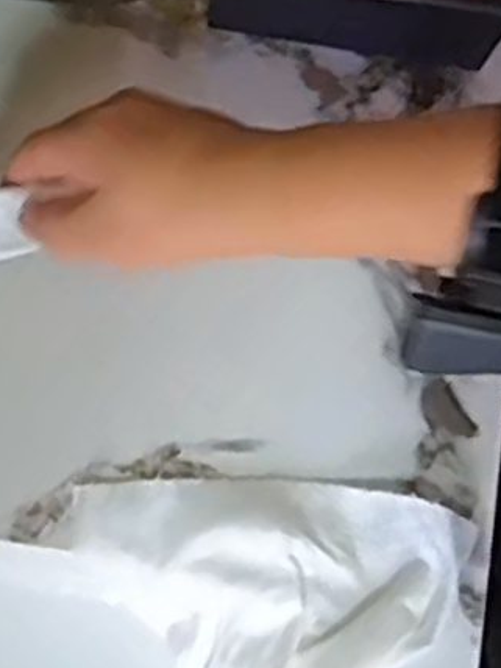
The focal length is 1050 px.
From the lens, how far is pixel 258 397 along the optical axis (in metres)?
0.529

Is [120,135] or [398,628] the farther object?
[398,628]

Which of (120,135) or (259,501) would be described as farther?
(259,501)

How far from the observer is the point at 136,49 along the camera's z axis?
1.815 feet

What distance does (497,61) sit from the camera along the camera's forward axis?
1.891 ft

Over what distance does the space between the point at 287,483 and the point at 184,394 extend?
6.7 cm

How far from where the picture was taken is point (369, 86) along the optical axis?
1.846 ft

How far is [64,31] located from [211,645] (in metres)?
0.327

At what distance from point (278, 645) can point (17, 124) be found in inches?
11.65

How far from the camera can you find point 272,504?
51.2cm

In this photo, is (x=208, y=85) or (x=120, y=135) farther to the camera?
(x=208, y=85)

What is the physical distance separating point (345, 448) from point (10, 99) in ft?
0.825

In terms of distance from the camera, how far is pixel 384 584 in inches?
20.23

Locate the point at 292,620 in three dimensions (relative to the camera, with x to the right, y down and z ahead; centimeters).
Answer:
(2.0, 13.7, 51.0)

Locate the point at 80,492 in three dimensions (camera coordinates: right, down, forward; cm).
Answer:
(-8.3, 7.7, 51.0)

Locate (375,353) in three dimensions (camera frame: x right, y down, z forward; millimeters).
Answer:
(62, 10, 531)

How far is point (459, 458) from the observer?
0.530m

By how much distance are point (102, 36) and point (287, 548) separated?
0.281 m

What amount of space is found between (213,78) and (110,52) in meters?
0.057

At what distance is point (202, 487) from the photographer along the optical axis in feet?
1.681

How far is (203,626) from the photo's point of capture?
538mm
